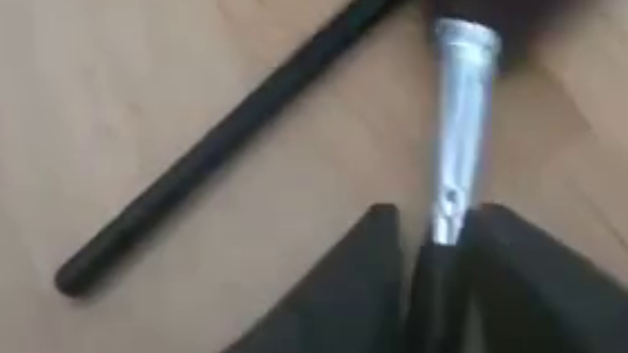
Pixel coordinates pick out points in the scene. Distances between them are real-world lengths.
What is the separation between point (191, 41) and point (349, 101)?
0.073 feet

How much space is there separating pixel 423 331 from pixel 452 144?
2.3 cm

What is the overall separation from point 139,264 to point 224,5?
1.39 inches

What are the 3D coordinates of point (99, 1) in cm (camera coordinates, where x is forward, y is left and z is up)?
(9.8, 2.8, 2.3)

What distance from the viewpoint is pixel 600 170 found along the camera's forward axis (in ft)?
0.28

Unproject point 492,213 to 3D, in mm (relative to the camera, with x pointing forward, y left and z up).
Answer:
(85, -21, -4)

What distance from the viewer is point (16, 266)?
0.276ft

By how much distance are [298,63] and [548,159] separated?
3.3 centimetres

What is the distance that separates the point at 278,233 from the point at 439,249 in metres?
0.02

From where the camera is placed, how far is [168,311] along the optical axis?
0.08 meters

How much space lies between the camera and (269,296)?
0.08 m

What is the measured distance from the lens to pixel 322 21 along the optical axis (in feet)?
0.31

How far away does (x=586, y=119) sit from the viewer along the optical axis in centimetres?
8.7

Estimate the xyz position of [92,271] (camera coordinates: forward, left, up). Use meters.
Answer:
(0.083, 0.024, -0.010)

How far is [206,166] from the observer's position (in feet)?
0.28

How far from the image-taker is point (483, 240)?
0.08 meters

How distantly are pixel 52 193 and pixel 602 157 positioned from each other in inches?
2.55

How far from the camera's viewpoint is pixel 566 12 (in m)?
0.09
